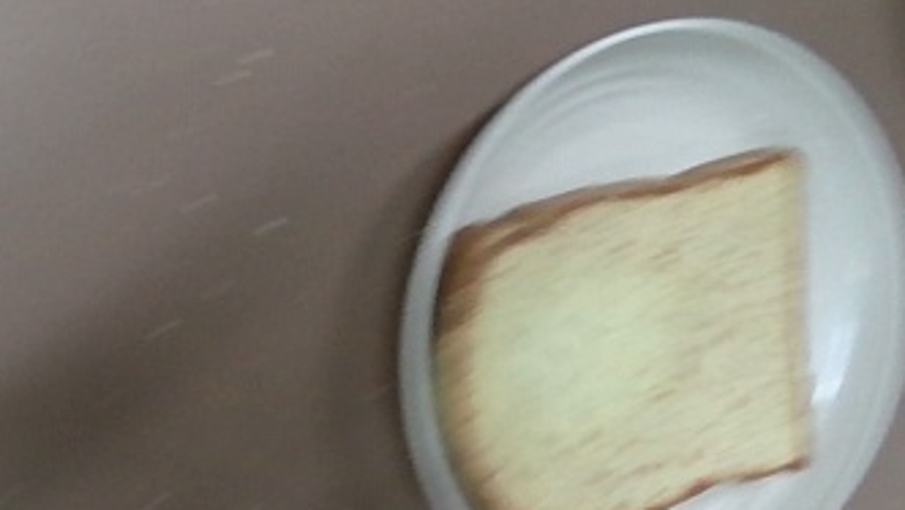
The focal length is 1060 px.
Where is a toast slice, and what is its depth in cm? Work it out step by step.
Position in the image: (622, 328)
Edge pixels: (597, 189), (669, 506)
Apparent size = √((669 − 597)² + (506 − 189)²) = 325 px
True size ≈ 11.1 cm
Distance = focal length × true size ÷ apparent size = 1060 × 11.1 ÷ 325 = 36.2 cm
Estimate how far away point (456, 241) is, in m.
0.328
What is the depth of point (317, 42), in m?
0.315
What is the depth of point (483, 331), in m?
0.323
